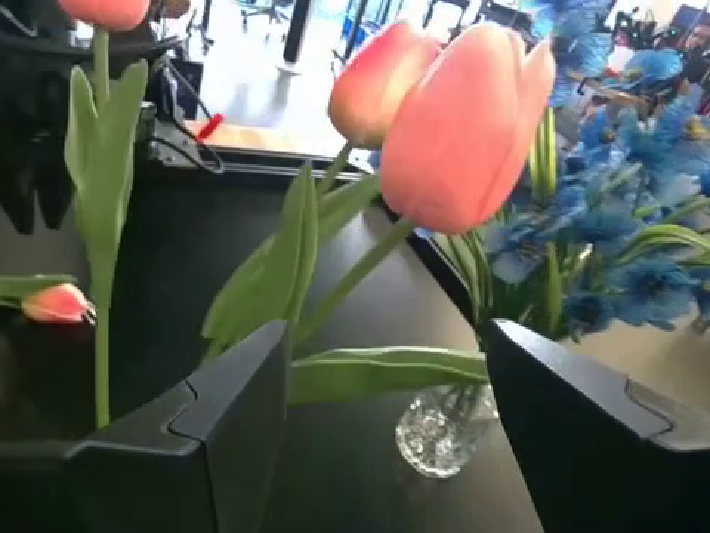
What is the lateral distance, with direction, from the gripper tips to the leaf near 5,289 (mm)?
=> Left by 288 mm.
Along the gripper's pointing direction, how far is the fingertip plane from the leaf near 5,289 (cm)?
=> Approx. 24.9 cm.
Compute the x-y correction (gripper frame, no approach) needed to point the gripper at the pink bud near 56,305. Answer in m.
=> Left by 0.252 m, down by 0.112 m.
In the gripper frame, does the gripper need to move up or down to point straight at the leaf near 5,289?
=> Down.
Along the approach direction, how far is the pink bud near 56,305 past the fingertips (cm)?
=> Approx. 25.2 cm.
